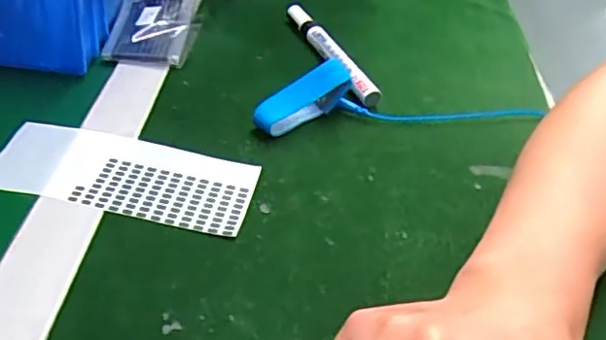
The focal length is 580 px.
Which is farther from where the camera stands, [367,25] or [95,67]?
[367,25]

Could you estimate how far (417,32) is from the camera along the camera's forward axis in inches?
21.74

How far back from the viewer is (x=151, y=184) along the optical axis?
1.130ft

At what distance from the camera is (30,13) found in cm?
39.2

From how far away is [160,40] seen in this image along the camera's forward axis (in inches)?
18.02

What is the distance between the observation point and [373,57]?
0.51 metres

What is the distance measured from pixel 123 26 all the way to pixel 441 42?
27.9cm

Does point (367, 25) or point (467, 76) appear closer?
point (467, 76)

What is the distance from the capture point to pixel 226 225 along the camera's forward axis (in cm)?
32.6

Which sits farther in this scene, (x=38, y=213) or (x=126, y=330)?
(x=38, y=213)

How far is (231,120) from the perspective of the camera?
1.321 feet

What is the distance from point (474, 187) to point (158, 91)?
228mm

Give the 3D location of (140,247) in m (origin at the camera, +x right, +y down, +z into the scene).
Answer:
(-0.088, 0.042, 0.308)

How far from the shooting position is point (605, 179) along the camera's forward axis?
0.32m

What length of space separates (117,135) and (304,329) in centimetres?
18.2

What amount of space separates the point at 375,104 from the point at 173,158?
0.525 ft

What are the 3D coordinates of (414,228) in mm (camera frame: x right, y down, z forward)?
(65, 35, 348)

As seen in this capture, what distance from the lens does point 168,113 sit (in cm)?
40.3

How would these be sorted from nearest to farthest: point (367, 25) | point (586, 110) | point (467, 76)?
1. point (586, 110)
2. point (467, 76)
3. point (367, 25)

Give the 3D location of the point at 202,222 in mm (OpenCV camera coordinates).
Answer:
(-57, 30, 326)

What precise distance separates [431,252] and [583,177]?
0.282ft

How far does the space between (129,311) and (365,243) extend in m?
0.14

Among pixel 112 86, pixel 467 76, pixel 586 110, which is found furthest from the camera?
pixel 467 76
